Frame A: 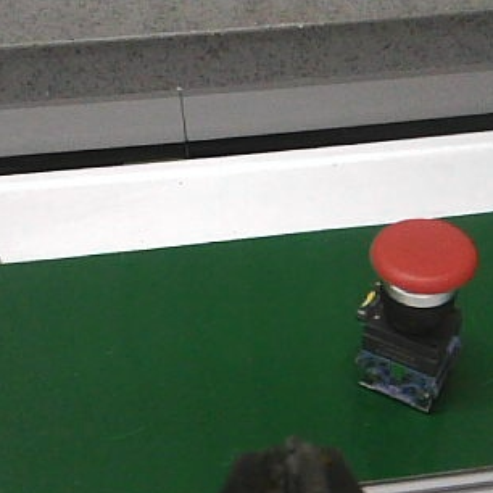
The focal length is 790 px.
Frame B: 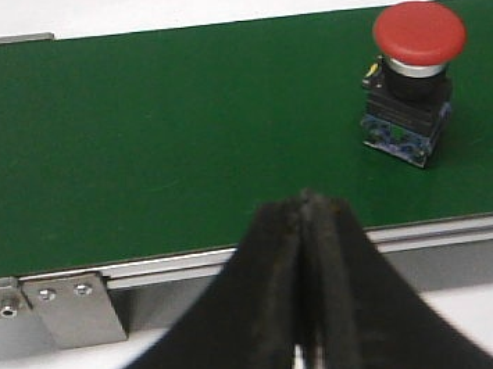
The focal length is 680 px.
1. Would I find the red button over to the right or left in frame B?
Right.
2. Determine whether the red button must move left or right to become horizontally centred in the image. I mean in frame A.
Left.
